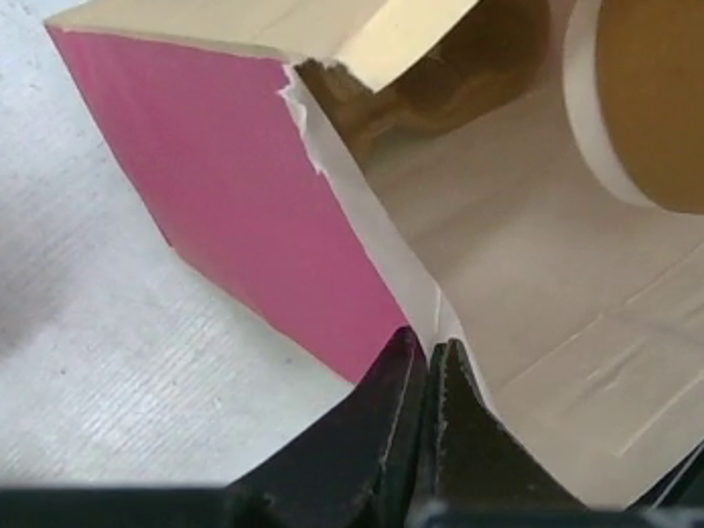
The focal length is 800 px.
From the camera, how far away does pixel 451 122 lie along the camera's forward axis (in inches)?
15.44

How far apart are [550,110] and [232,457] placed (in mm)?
231

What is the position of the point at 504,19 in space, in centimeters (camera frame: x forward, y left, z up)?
(37.7, -7.3, 11.8)

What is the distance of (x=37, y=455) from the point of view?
0.380 meters

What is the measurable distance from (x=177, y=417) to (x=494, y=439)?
315 mm

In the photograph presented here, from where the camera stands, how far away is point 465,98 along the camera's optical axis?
0.390 meters

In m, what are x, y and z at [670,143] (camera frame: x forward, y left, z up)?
(0.162, -0.067, 0.026)

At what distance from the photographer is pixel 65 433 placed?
15.07 inches

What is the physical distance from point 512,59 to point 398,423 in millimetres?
320

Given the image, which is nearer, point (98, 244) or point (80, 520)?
point (80, 520)

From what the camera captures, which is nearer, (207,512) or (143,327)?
(207,512)

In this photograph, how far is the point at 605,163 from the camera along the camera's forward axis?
0.181m

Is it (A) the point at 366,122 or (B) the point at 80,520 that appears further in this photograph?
(A) the point at 366,122

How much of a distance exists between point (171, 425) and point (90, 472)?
0.040 metres

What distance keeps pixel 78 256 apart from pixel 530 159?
0.224 metres

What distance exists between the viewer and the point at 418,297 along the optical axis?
14.0 centimetres

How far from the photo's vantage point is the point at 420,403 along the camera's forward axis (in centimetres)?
10.7

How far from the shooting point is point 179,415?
38.8cm

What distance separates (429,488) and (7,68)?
39.6 centimetres

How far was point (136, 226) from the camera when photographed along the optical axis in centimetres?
40.4

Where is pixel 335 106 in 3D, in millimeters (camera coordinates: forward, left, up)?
(384, 7, 75)
